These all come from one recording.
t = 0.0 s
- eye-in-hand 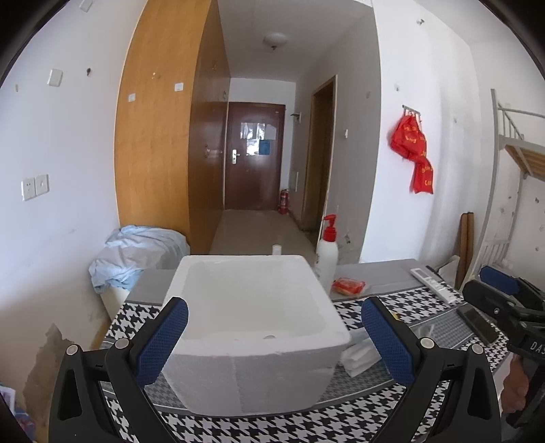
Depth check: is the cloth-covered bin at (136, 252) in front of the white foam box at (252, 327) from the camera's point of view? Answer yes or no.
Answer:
no
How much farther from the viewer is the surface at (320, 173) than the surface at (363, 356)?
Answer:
Roughly 244.7 cm farther from the camera.
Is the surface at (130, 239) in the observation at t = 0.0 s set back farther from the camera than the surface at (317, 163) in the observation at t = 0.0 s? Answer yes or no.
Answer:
no
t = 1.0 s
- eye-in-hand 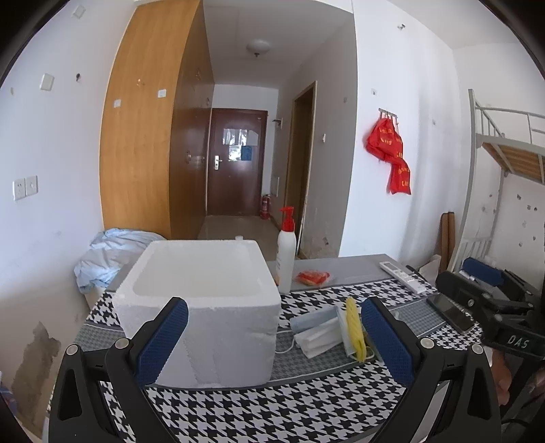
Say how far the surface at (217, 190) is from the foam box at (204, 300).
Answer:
approx 378.8 cm
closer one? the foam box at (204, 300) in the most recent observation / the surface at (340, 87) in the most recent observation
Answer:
The foam box at (204, 300) in the most recent observation.
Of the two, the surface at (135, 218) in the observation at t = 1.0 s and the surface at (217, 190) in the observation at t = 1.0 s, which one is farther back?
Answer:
The surface at (217, 190) in the observation at t = 1.0 s is the more distant one.
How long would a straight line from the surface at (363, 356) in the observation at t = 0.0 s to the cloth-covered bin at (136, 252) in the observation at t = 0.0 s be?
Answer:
Close to 122.6 cm.
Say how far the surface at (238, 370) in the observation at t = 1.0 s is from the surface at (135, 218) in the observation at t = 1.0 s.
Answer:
Around 144.4 cm, point to point.
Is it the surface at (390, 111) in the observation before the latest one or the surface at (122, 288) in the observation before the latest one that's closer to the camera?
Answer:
The surface at (122, 288) in the observation before the latest one is closer to the camera.
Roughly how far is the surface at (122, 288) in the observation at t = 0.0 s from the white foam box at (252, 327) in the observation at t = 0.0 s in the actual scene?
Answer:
Best guess: 99.5 cm.
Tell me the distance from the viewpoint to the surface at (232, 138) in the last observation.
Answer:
About 346.4 cm from the camera.
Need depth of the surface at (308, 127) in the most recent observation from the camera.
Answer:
It's about 250.7 cm away.
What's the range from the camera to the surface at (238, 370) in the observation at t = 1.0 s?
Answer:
22.4 cm or so.
